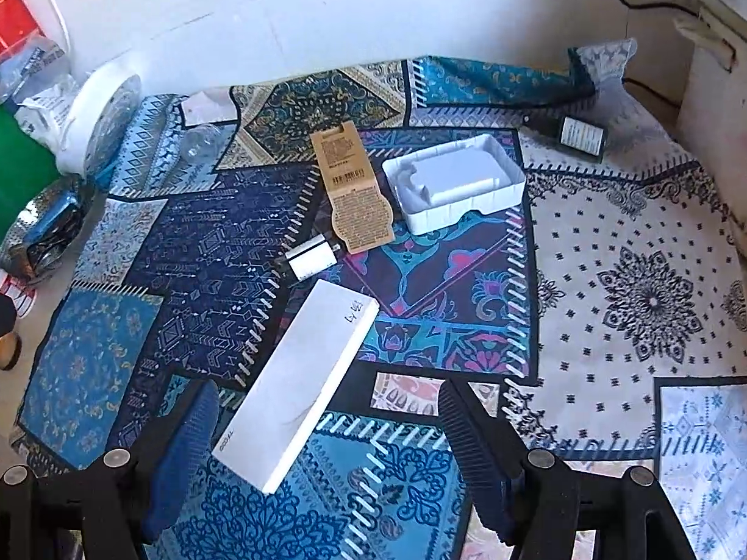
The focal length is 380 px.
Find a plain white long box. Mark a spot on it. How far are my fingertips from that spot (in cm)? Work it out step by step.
Where the fingertips would meet: at (328, 392), depth ~ 12.9 cm
Plain white long box: at (283, 406), depth ~ 24.2 cm
Forward = object depth - fingertip depth = 24.2 - 12.9 = 11.3 cm
Right of the fingertips ~ -2.9 cm
Down from the fingertips ~ 4.2 cm
Total distance = sqrt(forward**2 + right**2 + down**2) = sqrt(11.3**2 + (-2.9)**2 + 4.2**2) = 12.4 cm
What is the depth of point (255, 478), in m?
0.22
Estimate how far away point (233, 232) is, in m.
0.37
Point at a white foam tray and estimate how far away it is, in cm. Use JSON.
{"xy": [469, 183], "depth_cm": 28.2}
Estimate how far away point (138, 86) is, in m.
0.48
